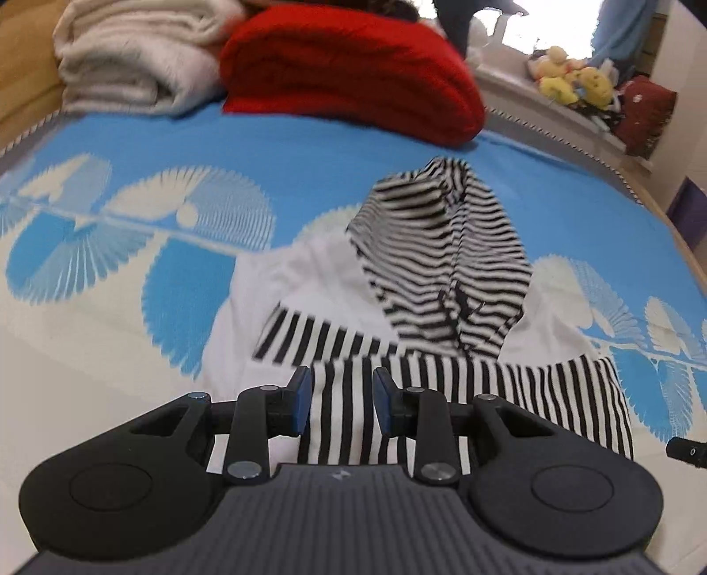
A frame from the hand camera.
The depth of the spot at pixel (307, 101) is 24.0 inches.
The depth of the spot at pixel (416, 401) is 3.9 inches.
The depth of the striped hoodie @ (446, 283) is 14.0 inches.
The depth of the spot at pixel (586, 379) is 11.0 inches.
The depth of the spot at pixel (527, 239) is 19.1 inches.
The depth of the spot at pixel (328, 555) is 1.5 inches.
